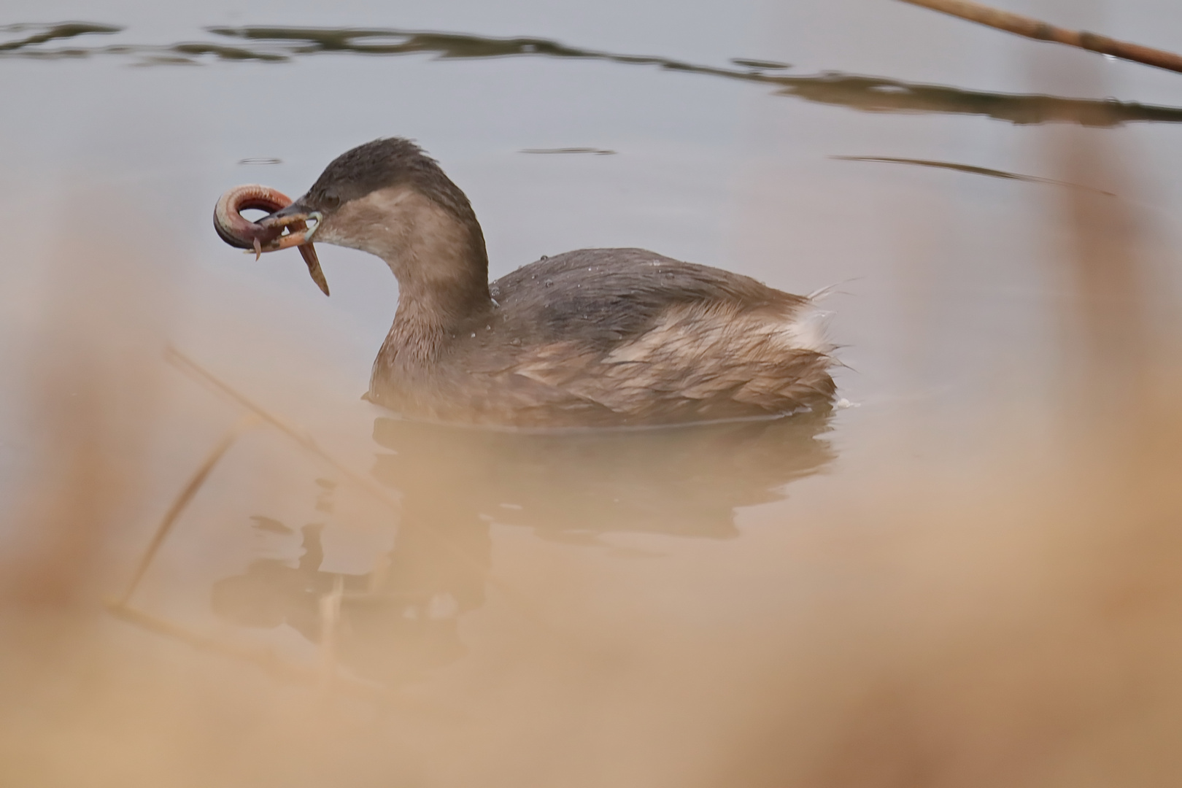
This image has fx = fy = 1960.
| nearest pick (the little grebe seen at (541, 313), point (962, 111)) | the little grebe seen at (541, 313) |
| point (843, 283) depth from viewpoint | 828 millimetres |
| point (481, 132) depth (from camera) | 962 millimetres |
